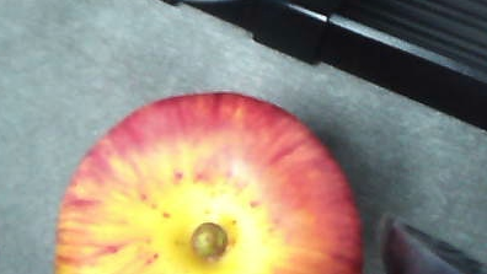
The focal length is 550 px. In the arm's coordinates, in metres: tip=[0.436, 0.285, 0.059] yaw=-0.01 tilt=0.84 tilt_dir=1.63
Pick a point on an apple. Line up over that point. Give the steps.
Apple: pixel (209, 248)
Going straight down, the gripper lands at: (192, 230)
Error right in the image: about 0.005 m
Error up in the image: about -0.012 m
Image right, in the arm's axes = (cos(yaw), sin(yaw)) = (cos(-0.01), sin(-0.01)) = (1.000, -0.010)
Image up, in the arm's axes = (-sin(yaw), cos(yaw)) = (0.010, 1.000)
Move = error right * image right + error up * image up = 0.005 * (1.000, -0.010) + (-0.012) * (0.010, 1.000) = (0.005, -0.012) m
Target = tip + move = (0.436, 0.285) + (0.005, -0.012) = (0.441, 0.273) m
Distance to move = sqrt(0.005^2 + (-0.012)^2) = 0.013 m
Lined up before the move (within 0.02 m)? 0.013 < 0.02, so yes
